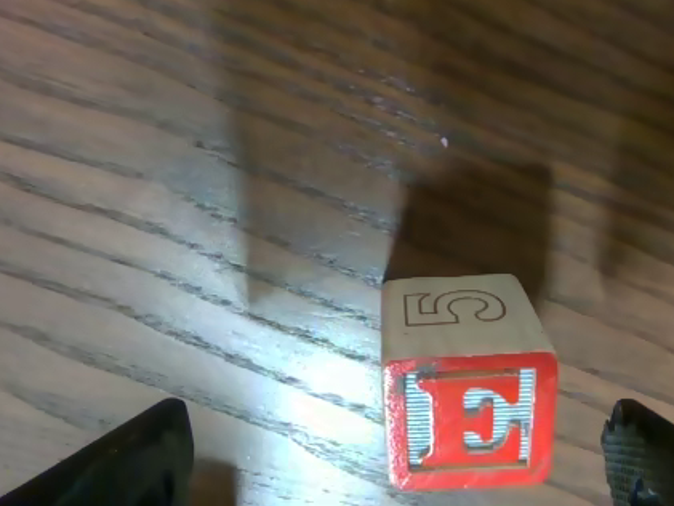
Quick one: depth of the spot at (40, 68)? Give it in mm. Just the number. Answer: 104
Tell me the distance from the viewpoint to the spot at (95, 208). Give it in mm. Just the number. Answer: 115
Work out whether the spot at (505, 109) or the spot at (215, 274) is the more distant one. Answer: spot at (215, 274)
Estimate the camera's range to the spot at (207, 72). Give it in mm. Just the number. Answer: 101
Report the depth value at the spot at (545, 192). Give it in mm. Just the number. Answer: 103
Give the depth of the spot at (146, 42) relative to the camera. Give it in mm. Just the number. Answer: 100
